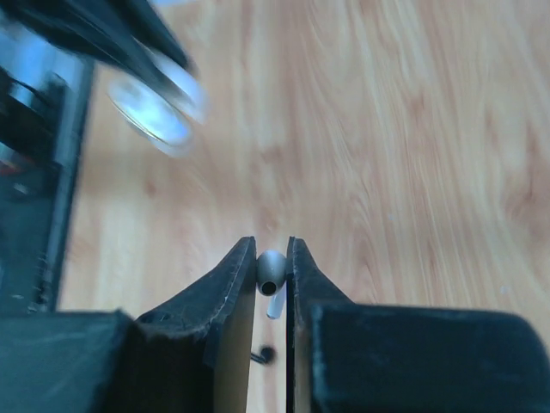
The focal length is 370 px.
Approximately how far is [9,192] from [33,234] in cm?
8.8

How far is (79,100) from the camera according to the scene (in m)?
0.581

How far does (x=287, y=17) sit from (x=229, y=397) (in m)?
0.554

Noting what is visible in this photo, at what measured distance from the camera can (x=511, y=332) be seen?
32 millimetres

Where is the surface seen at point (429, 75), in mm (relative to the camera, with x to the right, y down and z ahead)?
(189, -161, 445)

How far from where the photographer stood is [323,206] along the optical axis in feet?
1.382

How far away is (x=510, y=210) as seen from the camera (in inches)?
14.52

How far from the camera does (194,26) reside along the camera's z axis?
57.7 centimetres

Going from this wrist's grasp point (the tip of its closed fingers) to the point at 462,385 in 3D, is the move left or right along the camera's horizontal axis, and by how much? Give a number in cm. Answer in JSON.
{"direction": "right", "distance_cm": 1.8}

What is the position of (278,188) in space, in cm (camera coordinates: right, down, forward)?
(0.4, -2.2, 44.4)

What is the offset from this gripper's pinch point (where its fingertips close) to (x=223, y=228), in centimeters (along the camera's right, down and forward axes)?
(-5.9, 0.9, 29.4)

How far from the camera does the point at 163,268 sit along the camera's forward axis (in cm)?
44.5

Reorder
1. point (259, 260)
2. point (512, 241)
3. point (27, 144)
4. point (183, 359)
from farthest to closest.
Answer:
point (27, 144)
point (512, 241)
point (259, 260)
point (183, 359)

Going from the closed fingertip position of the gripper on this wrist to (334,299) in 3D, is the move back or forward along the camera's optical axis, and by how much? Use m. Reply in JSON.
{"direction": "back", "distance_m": 0.065}

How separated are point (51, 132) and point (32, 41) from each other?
0.232m

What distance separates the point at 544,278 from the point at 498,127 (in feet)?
0.547

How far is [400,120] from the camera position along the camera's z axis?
434 millimetres

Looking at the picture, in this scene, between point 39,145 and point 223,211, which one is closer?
point 223,211

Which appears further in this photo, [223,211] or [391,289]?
[223,211]

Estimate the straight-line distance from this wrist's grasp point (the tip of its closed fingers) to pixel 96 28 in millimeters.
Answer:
150

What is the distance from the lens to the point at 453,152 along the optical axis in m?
0.404

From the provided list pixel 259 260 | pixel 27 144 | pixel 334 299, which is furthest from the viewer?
pixel 27 144

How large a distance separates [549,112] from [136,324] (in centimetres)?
48.6

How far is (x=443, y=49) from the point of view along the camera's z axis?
0.452m

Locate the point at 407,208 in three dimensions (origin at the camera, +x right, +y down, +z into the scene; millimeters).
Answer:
(144, 2, 396)

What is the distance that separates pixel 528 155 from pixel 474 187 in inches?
2.59

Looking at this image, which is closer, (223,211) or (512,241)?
(512,241)
